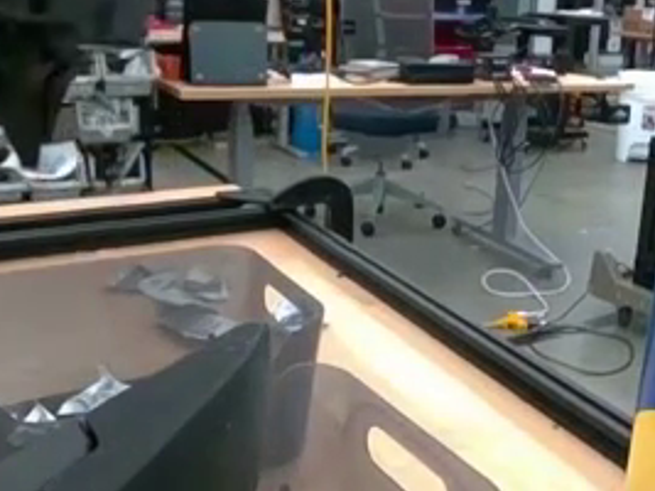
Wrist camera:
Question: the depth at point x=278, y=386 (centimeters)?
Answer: 37.3 cm

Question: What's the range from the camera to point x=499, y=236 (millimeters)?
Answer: 3051 mm

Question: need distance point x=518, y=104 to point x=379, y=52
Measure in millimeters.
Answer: 557 mm

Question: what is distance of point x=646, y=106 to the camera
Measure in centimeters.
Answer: 387.9 cm

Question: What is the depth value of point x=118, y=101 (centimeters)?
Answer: 231.4 cm

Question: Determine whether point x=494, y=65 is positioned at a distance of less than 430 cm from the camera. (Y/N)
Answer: Y

